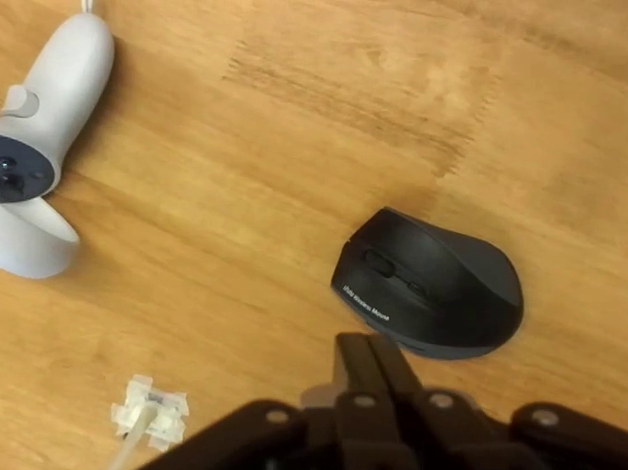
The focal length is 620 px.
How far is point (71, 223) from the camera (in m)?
0.37
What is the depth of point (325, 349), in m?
0.37
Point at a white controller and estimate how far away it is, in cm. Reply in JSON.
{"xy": [0, 161], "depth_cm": 32.5}
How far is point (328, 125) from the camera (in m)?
0.34
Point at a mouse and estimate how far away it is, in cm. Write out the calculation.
Position in the image: (429, 289)
Endpoints: (339, 259), (521, 322)
Span in pixels = √((521 - 339)² + (322 - 259)²) = 193 px
True span ≈ 10.2 cm
Depth = focal length × true span / span in pixels = 620 × 10.2 / 193 = 32.8 cm
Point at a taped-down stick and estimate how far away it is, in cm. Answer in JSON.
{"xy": [132, 437], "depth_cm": 36.5}
